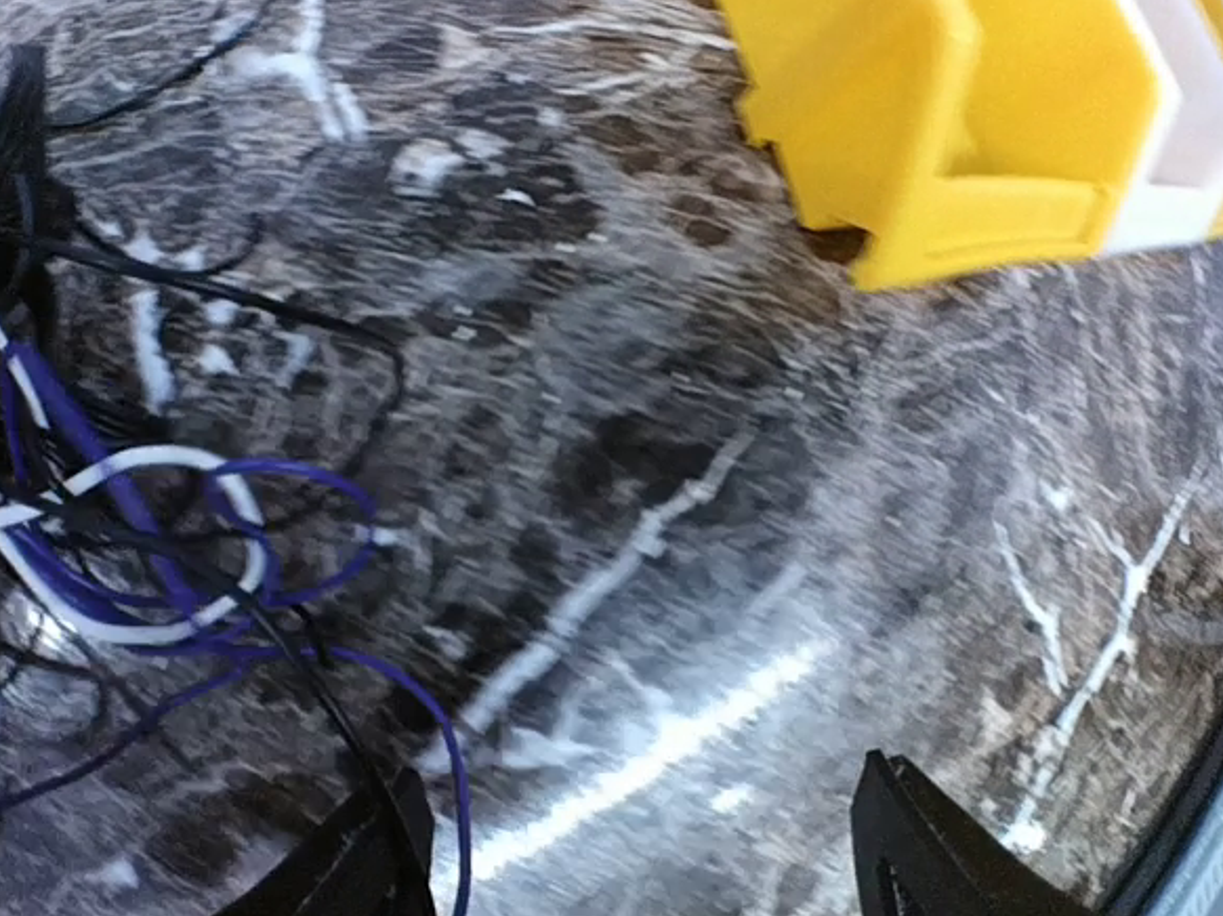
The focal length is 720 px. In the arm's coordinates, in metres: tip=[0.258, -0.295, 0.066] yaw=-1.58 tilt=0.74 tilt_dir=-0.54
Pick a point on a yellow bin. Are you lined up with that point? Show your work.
Yellow bin: pixel (955, 95)
Going straight down, the gripper lands at: (535, 730)
Error right in the image: about 0.065 m
Error up in the image: about 0.125 m
Image right, in the arm's axes = (cos(yaw), sin(yaw)) = (cos(-1.58), sin(-1.58)) = (-0.009, -1.000)
Image up, in the arm's axes = (-sin(yaw), cos(yaw)) = (1.000, -0.009)
Move = error right * image right + error up * image up = 0.065 * (-0.009, -1.000) + 0.125 * (1.000, -0.009) = (0.124, -0.066) m
New position = tip + move = (0.258, -0.295) + (0.124, -0.066) = (0.382, -0.361) m
Length of the move = sqrt(0.124^2 + (-0.066)^2) = 0.140 m
Lined up (within 0.02 m)? 0.140 >= 0.02, so no
